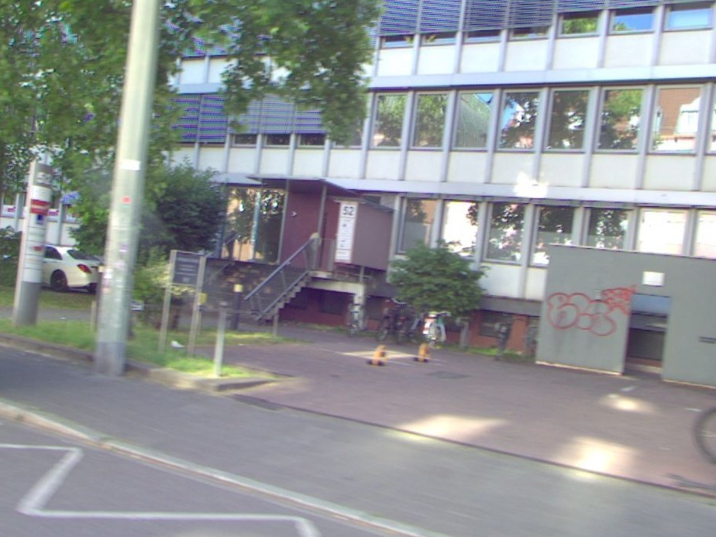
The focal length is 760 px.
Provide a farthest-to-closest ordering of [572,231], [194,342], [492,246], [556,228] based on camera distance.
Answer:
[572,231] > [556,228] > [492,246] > [194,342]

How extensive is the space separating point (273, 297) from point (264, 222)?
9.41 m

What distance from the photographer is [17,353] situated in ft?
36.0

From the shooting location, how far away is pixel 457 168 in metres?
24.7

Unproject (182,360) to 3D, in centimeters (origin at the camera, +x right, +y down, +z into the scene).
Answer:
(-266, 134, 1136)

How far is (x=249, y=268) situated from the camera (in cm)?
2450

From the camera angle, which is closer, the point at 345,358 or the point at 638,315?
the point at 345,358

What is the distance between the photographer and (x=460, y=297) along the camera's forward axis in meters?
22.1

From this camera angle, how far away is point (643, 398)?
1477 centimetres

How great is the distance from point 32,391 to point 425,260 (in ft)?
48.8

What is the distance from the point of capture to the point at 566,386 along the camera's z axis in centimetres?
1542

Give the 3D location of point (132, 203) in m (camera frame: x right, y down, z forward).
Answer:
(-3.00, -0.83, 9.98)

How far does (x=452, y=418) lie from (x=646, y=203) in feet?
47.4

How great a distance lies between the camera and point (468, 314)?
2425cm

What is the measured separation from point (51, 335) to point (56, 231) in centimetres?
2230

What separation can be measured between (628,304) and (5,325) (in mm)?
14391

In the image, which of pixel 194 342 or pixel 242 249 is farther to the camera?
pixel 242 249

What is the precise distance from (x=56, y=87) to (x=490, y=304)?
1436 centimetres

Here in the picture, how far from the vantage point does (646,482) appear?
24.7ft

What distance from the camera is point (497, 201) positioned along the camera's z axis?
23.9 metres

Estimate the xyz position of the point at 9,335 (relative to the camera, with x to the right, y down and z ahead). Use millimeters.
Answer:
(-5670, 1053, 11987)

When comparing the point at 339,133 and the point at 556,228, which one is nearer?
the point at 339,133

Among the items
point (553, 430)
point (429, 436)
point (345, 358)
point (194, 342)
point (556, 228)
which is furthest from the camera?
point (556, 228)
